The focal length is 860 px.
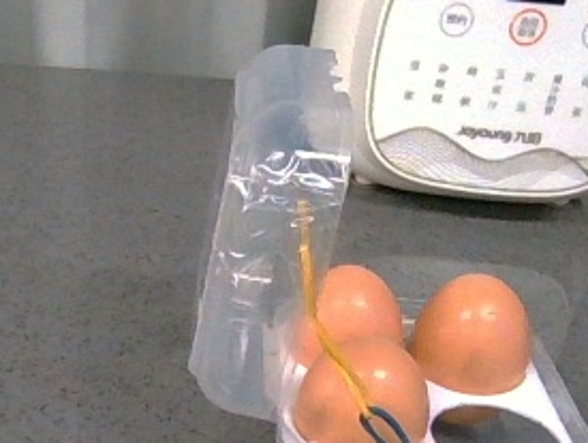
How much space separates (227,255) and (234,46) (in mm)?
555

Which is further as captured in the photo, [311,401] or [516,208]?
[516,208]

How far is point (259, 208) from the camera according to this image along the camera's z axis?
0.25 meters

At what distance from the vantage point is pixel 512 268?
0.50m

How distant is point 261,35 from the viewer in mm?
790

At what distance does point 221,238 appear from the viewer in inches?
10.35

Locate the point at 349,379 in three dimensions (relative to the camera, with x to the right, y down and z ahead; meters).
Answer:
(0.017, 0.051, 0.275)

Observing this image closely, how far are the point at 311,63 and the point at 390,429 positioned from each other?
0.12m

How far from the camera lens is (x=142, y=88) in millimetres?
739

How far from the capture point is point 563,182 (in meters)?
0.54

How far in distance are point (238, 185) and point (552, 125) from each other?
31.8cm

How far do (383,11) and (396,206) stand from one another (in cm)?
12.1

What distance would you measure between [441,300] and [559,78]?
9.15 inches

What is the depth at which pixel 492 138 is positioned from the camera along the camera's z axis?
1.725 ft

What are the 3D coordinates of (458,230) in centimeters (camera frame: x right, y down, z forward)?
(9.7, 0.7, 54.0)

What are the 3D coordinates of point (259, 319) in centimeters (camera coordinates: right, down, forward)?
(-1.1, 3.1, 27.3)

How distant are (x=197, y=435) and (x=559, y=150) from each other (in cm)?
30.6

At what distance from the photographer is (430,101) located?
51.6cm

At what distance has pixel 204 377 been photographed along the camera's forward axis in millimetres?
277
